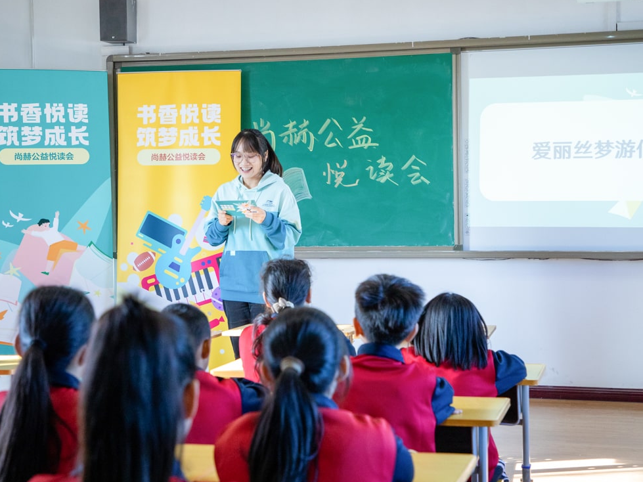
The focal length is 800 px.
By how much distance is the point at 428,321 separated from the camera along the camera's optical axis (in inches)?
98.8

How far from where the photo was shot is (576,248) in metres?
4.84

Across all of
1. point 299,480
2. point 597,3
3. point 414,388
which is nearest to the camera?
point 299,480

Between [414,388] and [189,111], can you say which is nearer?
[414,388]

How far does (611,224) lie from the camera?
478cm

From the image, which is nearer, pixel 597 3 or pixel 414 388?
pixel 414 388

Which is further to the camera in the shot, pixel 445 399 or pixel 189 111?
pixel 189 111

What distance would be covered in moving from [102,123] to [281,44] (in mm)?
1295

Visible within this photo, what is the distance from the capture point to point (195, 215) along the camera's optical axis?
17.4 ft

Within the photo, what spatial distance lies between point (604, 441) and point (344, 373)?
2.97m

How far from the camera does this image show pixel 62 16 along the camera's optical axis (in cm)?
561

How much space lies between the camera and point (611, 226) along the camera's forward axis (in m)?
4.77

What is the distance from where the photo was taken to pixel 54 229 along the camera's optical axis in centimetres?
533

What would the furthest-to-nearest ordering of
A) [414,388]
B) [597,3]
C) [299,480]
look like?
[597,3], [414,388], [299,480]

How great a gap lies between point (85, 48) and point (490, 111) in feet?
9.25

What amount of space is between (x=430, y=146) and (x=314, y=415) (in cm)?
384

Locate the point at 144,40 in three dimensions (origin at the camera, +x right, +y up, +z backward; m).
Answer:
(-1.22, 1.38, -5.50)

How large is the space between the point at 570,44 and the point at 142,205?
2.93 metres

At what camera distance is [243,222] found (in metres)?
4.06

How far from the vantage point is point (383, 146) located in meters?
5.09

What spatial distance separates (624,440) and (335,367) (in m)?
3.09

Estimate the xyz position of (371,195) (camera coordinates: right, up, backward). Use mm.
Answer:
(321, 293, -5131)

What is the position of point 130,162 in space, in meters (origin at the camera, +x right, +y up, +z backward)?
(-1.29, 0.53, -5.41)
